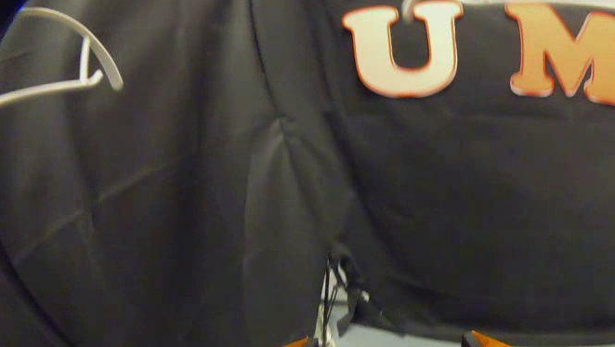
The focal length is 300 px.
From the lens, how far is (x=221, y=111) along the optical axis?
32.60 inches

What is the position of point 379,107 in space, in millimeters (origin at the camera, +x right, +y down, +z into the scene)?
(205, -227, 849)

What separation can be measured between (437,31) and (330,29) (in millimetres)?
324

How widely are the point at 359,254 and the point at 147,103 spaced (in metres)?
0.93

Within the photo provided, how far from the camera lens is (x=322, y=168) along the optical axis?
39.95 inches

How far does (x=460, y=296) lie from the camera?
0.96m

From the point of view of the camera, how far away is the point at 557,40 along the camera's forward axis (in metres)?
0.49

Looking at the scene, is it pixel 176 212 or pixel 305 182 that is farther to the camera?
pixel 305 182

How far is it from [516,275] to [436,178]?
0.52 m

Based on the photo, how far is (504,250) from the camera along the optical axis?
793 mm

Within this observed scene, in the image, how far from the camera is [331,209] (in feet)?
3.42

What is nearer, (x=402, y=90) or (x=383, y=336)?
(x=402, y=90)

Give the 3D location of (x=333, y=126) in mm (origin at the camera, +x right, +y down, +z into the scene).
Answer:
(82, -178, 973)

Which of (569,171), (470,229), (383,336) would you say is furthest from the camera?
(383,336)

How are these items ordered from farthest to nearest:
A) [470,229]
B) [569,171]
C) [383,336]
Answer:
[383,336]
[470,229]
[569,171]

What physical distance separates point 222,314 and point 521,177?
0.97 metres

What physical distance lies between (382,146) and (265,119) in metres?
0.40

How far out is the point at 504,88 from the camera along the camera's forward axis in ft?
2.08

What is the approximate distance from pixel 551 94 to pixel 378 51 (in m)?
0.50

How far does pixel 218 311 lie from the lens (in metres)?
0.72

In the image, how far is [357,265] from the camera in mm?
1106

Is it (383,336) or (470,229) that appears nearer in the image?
(470,229)

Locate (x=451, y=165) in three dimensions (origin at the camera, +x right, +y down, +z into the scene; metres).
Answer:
(0.417, -0.035, 0.792)
